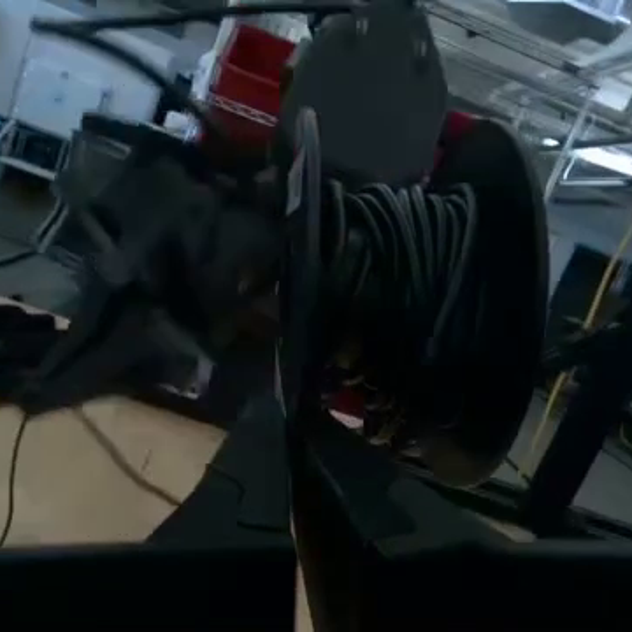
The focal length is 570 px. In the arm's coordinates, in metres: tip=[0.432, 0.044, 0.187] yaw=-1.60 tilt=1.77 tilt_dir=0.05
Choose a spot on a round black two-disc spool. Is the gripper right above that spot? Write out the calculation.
Round black two-disc spool: pixel (508, 178)
Spot straight below the gripper: (293, 419)
Error right in the picture: about 0.021 m
Error up in the picture: about 0.001 m
Picture right, in the arm's axes = (cos(yaw), sin(yaw)) = (cos(-1.60), sin(-1.60)) = (-0.029, -1.000)
Picture up, in the arm's axes = (-sin(yaw), cos(yaw)) = (1.000, -0.029)
Move = error right * picture right + error up * picture up = 0.021 * (-0.029, -1.000) + 0.001 * (1.000, -0.029) = (0.000, -0.021) m
Goal = tip + move = (0.432, 0.044) + (0.000, -0.021) = (0.432, 0.023) m
Distance to move = sqrt(0.000^2 + (-0.021)^2) = 0.021 m
Lined up (within 0.02 m)? 0.021 >= 0.02, so no
